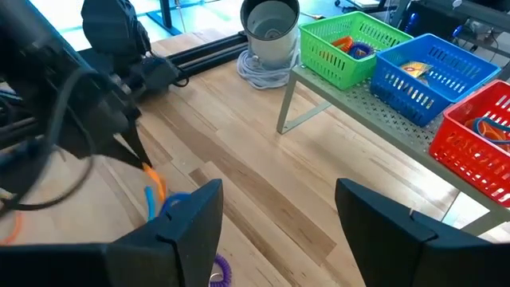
lateral gap to the red basket at pixel x=476, y=159 = Right by 21 centimetres.
distance camera to the blue basket at pixel x=459, y=72 = 39 centimetres.
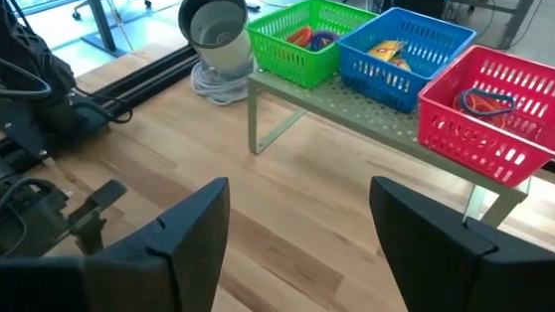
lateral gap to the blue basket at pixel x=436, y=39 = Right by 20 centimetres.
distance camera to the blue basket at pixel x=436, y=39 = 42 centimetres.
